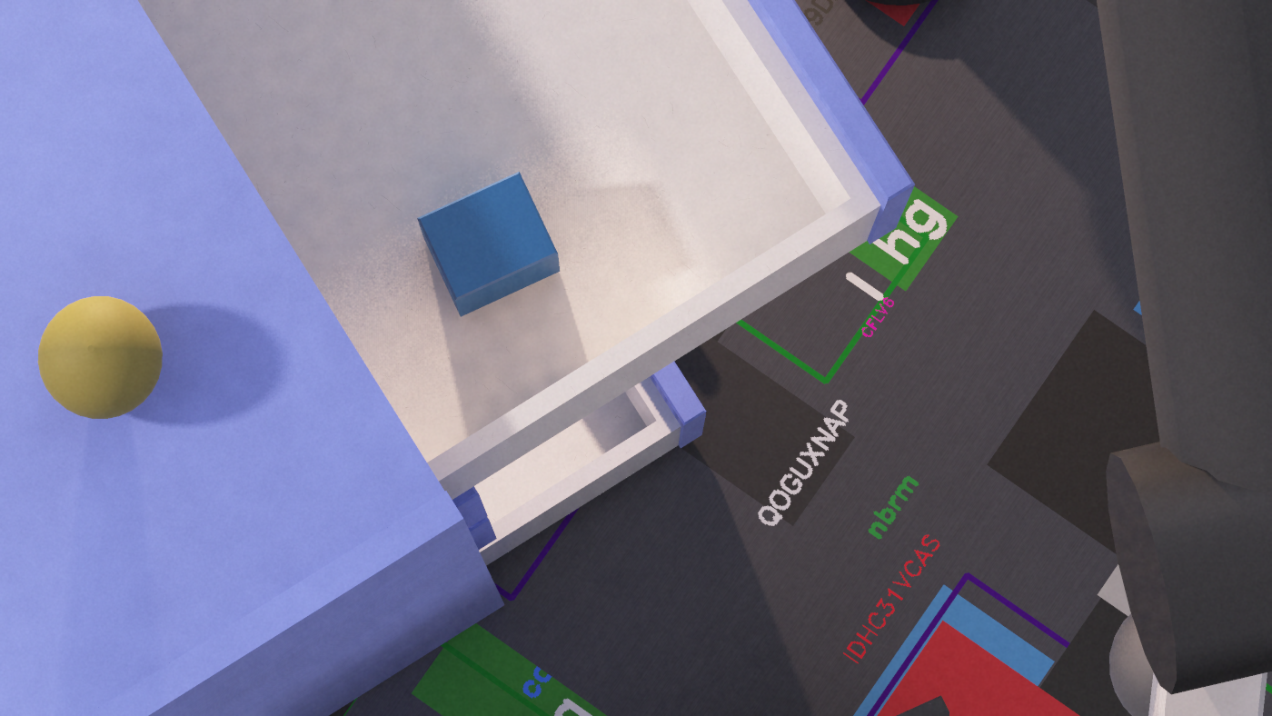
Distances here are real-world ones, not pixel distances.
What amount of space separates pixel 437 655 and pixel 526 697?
47 millimetres

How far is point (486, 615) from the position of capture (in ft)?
5.350

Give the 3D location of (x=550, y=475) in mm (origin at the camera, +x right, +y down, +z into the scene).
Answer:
(-41, 56, 1630)

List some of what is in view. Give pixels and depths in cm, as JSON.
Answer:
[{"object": "block", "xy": [490, 243], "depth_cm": 128.5}]

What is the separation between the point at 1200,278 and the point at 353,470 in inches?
12.97

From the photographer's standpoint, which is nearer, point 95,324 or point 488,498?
point 95,324

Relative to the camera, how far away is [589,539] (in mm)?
1643

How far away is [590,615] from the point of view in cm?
163.8

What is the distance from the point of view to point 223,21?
1.339 m

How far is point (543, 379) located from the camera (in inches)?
51.94

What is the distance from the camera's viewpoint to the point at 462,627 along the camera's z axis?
1.611 m

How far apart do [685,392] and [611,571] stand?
0.132m

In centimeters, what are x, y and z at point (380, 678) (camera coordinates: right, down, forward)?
(-11.9, 15.0, 160.5)

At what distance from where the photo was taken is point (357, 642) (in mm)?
1392

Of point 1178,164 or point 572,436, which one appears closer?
point 1178,164

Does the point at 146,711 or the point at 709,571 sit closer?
the point at 146,711

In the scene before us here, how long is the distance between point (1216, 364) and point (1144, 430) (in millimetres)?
619

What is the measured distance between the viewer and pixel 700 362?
165.5 cm
